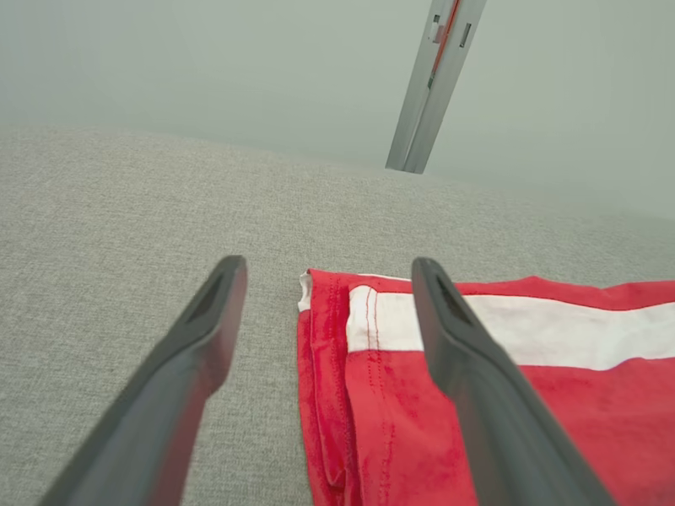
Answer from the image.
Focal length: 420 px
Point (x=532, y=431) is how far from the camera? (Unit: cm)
Around 6.5cm.
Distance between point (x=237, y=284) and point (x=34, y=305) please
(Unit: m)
They're about 0.183m apart.
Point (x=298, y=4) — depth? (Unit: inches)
That's 23.8in.
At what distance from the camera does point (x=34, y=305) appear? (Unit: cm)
It's roughly 20.9cm from the lens.
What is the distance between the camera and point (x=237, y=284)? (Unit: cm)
It's 9.3cm away.
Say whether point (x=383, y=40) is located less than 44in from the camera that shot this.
Yes.
